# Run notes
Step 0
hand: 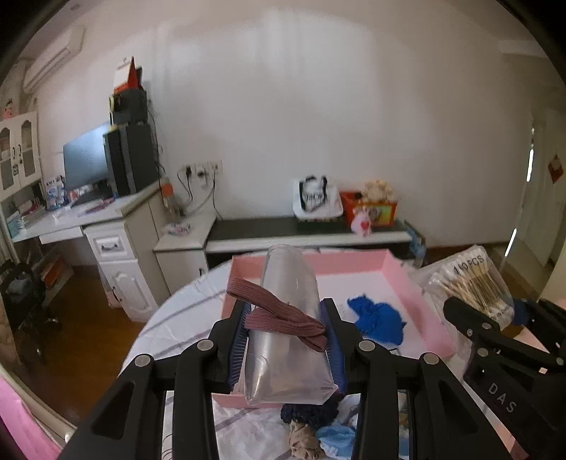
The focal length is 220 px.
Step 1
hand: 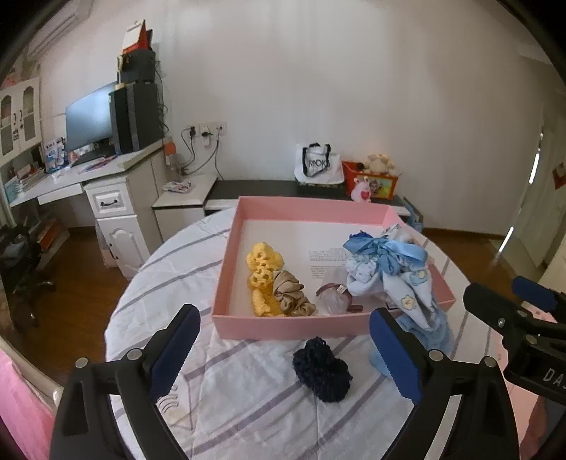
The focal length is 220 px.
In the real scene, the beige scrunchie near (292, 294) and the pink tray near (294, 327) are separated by 4.8 centimeters, point to point.
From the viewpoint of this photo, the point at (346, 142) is 129.3 centimeters away.
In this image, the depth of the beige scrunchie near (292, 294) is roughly 29.1 centimeters.
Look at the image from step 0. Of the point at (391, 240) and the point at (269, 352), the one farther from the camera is the point at (391, 240).
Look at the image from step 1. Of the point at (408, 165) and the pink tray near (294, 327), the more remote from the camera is the point at (408, 165).
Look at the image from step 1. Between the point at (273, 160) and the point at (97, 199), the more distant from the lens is the point at (273, 160).
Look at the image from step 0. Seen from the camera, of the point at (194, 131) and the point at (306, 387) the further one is the point at (194, 131).
